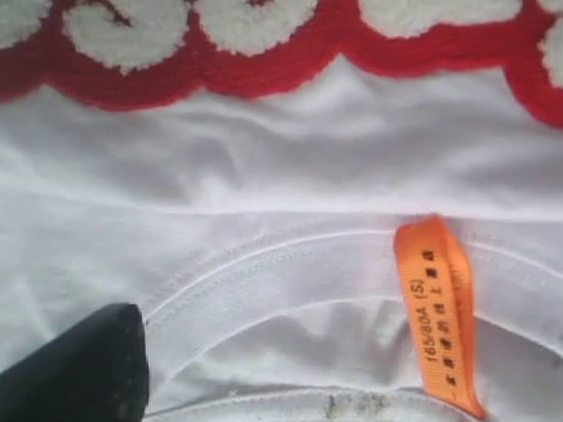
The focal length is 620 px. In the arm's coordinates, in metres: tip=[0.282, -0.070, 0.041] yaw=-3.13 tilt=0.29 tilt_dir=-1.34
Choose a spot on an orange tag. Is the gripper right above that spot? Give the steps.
Orange tag: pixel (433, 260)
Spot straight below the gripper: (375, 276)
Error right in the image ≈ 0.015 m
Error up in the image ≈ 0.007 m
Image right, in the arm's axes = (cos(yaw), sin(yaw)) = (cos(-3.13), sin(-3.13)) = (-1.000, -0.012)
Image up, in the arm's axes = (-sin(yaw), cos(yaw)) = (0.012, -1.000)
Move = error right × image right + error up × image up = 0.015 × (-1.000, -0.012) + 0.007 × (0.012, -1.000) = (-0.015, -0.007) m
New position = tip + move = (0.282, -0.070) + (-0.015, -0.007) = (0.267, -0.077) m
Distance to move = √((-0.015)² + (-0.007)²) = 0.017 m
Lined up (within 0.02 m)? 0.017 < 0.02, so yes
